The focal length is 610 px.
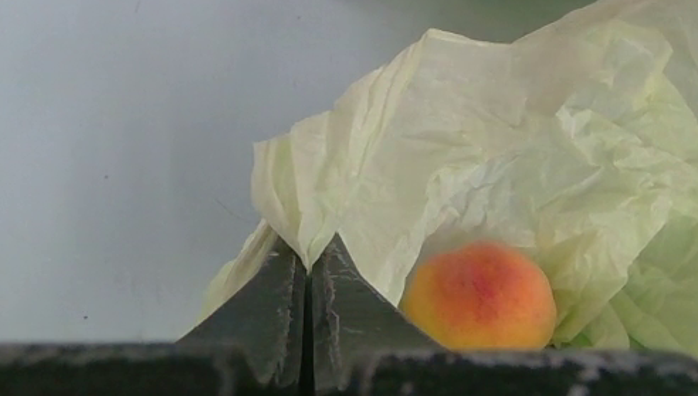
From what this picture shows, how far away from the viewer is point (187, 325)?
40.7cm

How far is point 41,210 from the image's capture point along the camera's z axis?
45.6 cm

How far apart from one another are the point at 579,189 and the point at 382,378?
323mm

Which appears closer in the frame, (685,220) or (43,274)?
(685,220)

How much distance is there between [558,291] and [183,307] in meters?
0.238

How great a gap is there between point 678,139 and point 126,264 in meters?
0.355

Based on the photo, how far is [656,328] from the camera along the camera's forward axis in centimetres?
34.5

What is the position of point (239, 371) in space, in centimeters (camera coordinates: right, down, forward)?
(-0.7, 1.1, 4.0)

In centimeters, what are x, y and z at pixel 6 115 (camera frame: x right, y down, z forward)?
(-29.0, -7.0, 49.8)

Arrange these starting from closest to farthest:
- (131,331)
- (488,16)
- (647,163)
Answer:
(647,163) < (131,331) < (488,16)

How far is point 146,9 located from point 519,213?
371 millimetres

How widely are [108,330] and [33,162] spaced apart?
0.161 metres

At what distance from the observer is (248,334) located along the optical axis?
84mm

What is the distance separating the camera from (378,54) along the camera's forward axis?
0.475m

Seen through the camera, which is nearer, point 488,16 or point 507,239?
point 507,239

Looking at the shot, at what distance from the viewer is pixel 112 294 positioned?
1.388 ft

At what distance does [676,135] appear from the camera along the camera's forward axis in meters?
0.320

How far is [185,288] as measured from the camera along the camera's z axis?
0.417 metres

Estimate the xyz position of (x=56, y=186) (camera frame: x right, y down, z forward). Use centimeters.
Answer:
(-22.8, -0.9, 46.4)

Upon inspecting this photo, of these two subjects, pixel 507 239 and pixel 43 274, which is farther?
pixel 43 274

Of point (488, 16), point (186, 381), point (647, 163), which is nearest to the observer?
point (186, 381)

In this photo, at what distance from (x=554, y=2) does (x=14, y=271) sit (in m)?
0.457

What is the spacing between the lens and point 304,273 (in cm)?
11.4
